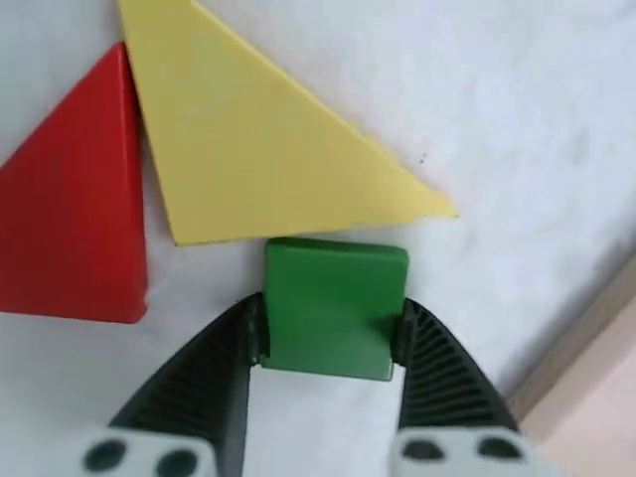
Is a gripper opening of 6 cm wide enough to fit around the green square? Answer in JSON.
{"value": true}
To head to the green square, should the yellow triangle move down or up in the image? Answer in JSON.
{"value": "down"}
